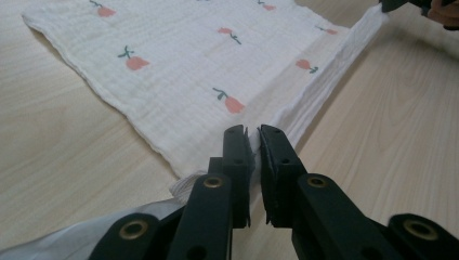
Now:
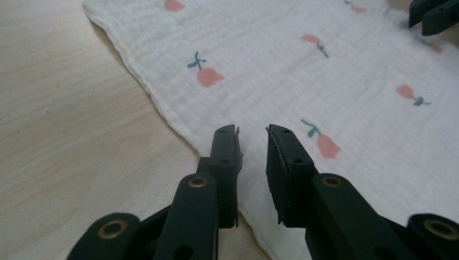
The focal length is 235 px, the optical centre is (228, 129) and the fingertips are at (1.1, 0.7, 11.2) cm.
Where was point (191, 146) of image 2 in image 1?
[120, 113]
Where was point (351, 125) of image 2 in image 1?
[255, 90]
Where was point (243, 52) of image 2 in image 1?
[166, 44]
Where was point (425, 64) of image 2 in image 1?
[321, 44]
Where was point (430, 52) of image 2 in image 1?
[326, 35]
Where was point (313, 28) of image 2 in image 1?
[228, 23]
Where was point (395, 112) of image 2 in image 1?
[293, 79]
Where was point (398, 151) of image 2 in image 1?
[292, 104]
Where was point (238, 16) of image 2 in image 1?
[163, 18]
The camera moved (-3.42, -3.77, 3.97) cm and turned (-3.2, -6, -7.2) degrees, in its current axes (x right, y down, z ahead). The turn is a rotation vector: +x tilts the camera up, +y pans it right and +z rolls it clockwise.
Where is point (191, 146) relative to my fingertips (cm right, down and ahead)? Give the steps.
Match in image 1: (120, 113)
Lens distortion: small
Corrected for the turn = (120, 113) rotated by (3.2, 6, 7.2) degrees = (151, 89)
Shift in y = 89 − 146 = -57 px
Pixels from centre = 89 − 129 = -40 px
Depth = (focal length × move down − pixels from centre × move ahead) ÷ shift = (235 × (-3.77) − (-40) × 3.97) ÷ (-57) = (-885.95 − (-158.8)) ÷ (-57) = -727.15 ÷ (-57) = 12.8 cm
Right of the camera = (x − centre x) × depth ÷ focal length = (191 − 228) × 12.8 ÷ 235 = -2.0 cm
Down from the camera = (y − centre y) × depth ÷ focal length = (146 − 129) × 12.8 ÷ 235 = 0.9 cm
From the fingertips = (right, down, depth) − fingertips = (-2.0, 0.9, 12.8) − (1.1, 0.7, 11.2) = (-3.1, 0.2, 1.6) cm
Would the fingertips close on that exact spot? maybe
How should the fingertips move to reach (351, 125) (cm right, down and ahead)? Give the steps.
Match in image 1: (255, 90)
Lens distortion: small
Corrected for the turn = (255, 90) rotated by (3.2, 6, 7.2) degrees = (286, 81)
Shift in x = 286 − 351 = -65 px
Pixels from centre = 286 − 228 = 58 px
Depth = (focal length × move right − pixels from centre × move ahead) ÷ shift = (235 × (-3.42) − 58 × 3.97) ÷ (-65) = (-803.7 − 230.26) ÷ (-65) = -1033.96 ÷ (-65) = 15.9 cm
Right of the camera = (x − centre x) × depth ÷ focal length = (351 − 228) × 15.9 ÷ 235 = 8.3 cm
Down from the camera = (y − centre y) × depth ÷ focal length = (125 − 129) × 15.9 ÷ 235 = -0.3 cm
From the fingertips = (right, down, depth) − fingertips = (8.3, -0.3, 15.9) − (1.1, 0.7, 11.2) = (7.2, -1.0, 4.7) cm
Would the fingertips close on that exact spot? no
